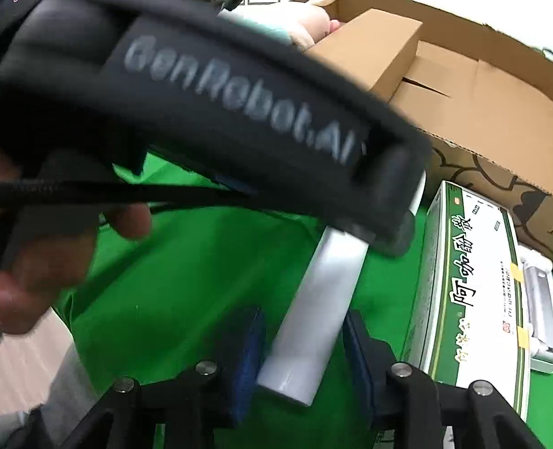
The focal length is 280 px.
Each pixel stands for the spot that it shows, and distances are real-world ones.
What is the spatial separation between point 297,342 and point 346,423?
0.06m

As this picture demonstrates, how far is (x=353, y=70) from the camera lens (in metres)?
0.20

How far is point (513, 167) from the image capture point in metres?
0.20

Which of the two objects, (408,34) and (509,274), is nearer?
(509,274)

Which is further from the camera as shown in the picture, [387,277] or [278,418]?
[387,277]

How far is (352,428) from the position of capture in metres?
0.10

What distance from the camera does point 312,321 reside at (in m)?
0.10

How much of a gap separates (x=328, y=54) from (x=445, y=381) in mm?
257

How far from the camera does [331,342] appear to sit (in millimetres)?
96

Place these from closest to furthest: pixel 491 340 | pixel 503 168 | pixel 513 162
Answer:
1. pixel 491 340
2. pixel 503 168
3. pixel 513 162

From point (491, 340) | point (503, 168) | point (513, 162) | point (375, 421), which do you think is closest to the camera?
point (375, 421)

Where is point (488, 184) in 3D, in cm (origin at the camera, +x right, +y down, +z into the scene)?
(13.7, -2.9, 14.3)

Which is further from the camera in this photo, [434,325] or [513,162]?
[513,162]

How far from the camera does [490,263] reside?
113 mm

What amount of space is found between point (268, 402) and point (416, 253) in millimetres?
125

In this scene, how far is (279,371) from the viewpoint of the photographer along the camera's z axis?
0.09 m

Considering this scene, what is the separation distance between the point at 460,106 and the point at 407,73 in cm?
7.8

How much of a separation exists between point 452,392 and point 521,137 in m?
0.32

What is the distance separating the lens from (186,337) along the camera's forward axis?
0.460 feet

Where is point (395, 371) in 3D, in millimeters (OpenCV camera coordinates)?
(34, 43, 68)

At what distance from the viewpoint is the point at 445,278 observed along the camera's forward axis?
0.362ft

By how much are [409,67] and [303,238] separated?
0.28 m

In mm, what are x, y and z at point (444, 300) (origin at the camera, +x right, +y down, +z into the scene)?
(74, 33, 103)
